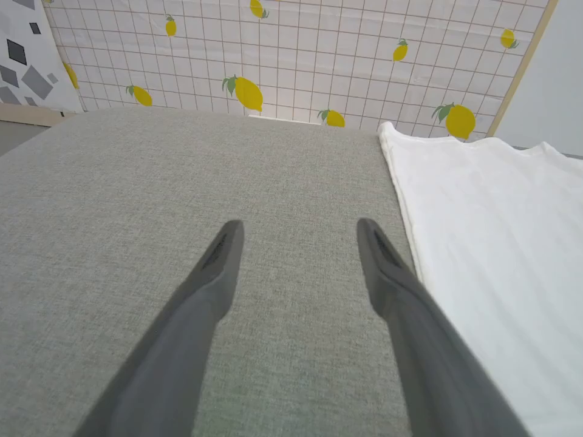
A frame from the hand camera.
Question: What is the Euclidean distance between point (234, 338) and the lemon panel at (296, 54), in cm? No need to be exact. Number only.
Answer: 78

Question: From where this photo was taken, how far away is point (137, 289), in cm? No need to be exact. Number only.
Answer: 17

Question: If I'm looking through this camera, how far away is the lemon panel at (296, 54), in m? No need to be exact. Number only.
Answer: 0.76

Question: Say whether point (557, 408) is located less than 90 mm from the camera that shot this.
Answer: No.

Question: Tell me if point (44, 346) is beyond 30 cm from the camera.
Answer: No.

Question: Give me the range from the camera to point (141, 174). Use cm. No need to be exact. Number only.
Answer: 26

